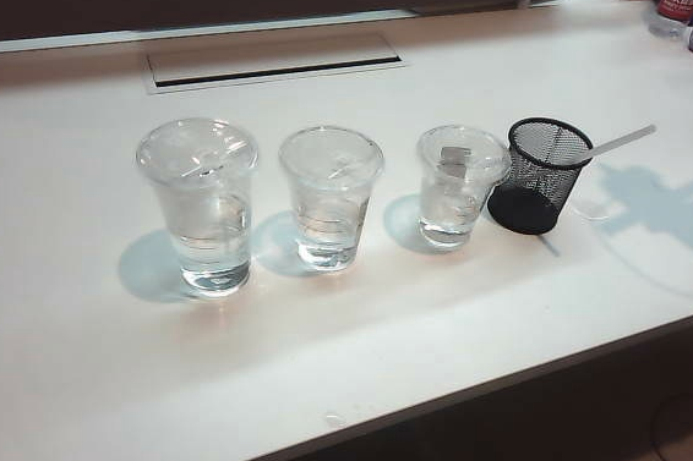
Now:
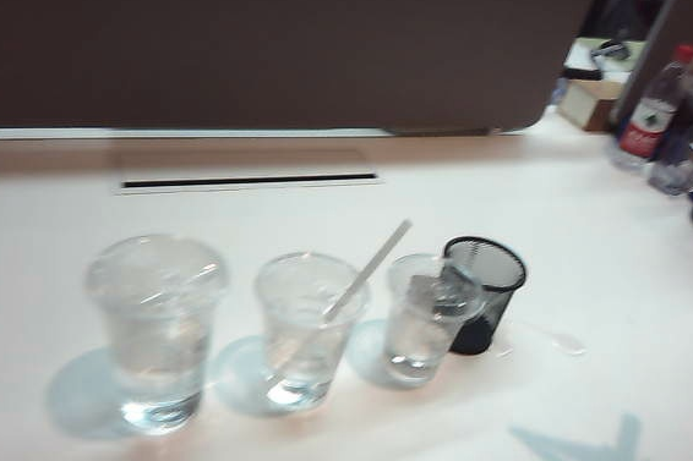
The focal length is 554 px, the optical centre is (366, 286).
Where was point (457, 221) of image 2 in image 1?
[482, 99]
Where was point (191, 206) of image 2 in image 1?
[223, 100]
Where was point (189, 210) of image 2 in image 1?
[221, 105]
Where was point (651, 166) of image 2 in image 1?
[691, 30]
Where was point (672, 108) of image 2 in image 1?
out of view
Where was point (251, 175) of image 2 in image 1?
[277, 67]
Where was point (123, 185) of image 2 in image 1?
[156, 84]
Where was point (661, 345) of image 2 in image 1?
[683, 207]
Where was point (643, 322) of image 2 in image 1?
[667, 186]
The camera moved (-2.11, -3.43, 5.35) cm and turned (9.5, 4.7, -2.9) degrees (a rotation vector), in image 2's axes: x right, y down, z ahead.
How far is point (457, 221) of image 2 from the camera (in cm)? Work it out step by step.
In image 1: (482, 99)
Lens distortion: small
Without the rotation = (482, 99) rotated by (-9.5, -4.7, 2.9) degrees = (438, 203)
Parallax in x = 438 - 457 = -19 px
Pixels from centre = 438 - 366 = 72 px
Depth = (focal length * move right - pixels from centre * move ahead) / parallax = (554 * (-2.11) - 72 * 5.35) / (-19) = (-1168.94 - 385.2) / (-19) = -1554.14 / (-19) = 81.8 cm
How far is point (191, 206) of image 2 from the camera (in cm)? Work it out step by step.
In image 1: (223, 100)
Lens distortion: small
Without the rotation = (223, 100) rotated by (-9.5, -4.7, 2.9) degrees = (188, 187)
Parallax in y = 187 - 206 = -19 px
Pixels from centre = 187 - 286 = -99 px
Depth = (focal length * move down - pixels from centre * move ahead) / parallax = (554 * (-3.43) - (-99) * 5.35) / (-19) = (-1900.22 - (-529.65)) / (-19) = -1370.57 / (-19) = 72.1 cm
